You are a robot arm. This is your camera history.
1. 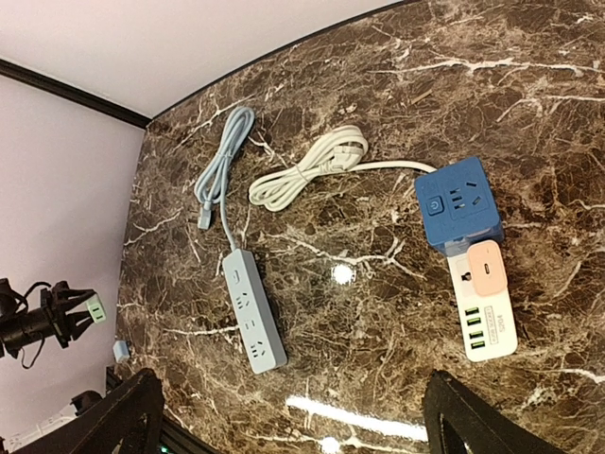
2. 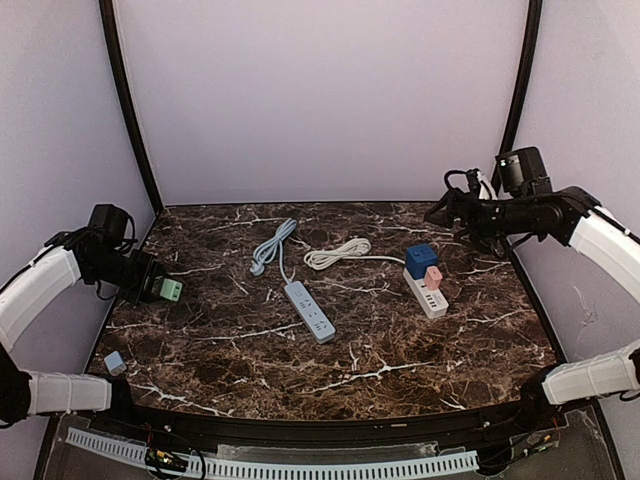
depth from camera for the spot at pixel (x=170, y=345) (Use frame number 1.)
Around 0.566 meters.

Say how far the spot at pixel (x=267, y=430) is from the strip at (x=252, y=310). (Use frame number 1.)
Estimated: 0.178 meters.

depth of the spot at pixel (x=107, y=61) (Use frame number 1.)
0.592 meters.

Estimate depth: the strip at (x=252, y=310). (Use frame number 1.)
I'd estimate 0.415 meters.

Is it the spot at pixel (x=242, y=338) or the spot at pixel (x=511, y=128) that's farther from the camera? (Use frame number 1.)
The spot at pixel (x=242, y=338) is deeper.

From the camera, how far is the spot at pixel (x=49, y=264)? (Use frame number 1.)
0.657 meters or so.

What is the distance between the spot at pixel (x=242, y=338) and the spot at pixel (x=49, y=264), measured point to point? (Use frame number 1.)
0.601 meters or so.

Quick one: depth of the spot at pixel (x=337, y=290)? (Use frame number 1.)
The camera is 0.376 meters from the spot at pixel (x=337, y=290).

